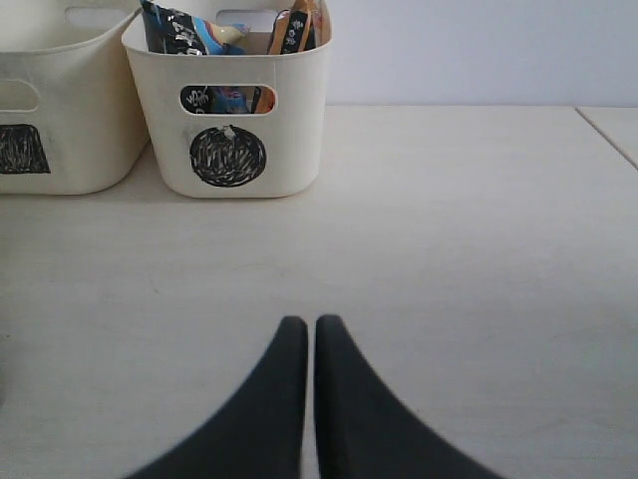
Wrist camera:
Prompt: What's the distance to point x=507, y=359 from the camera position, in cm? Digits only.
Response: 32.7

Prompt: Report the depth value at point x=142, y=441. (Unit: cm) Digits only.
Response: 27.8

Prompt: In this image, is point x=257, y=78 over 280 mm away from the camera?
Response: yep

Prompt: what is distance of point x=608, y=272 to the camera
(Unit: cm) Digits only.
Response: 39.8

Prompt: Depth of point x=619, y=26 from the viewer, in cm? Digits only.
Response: 60.6

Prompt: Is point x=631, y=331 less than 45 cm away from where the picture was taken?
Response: yep

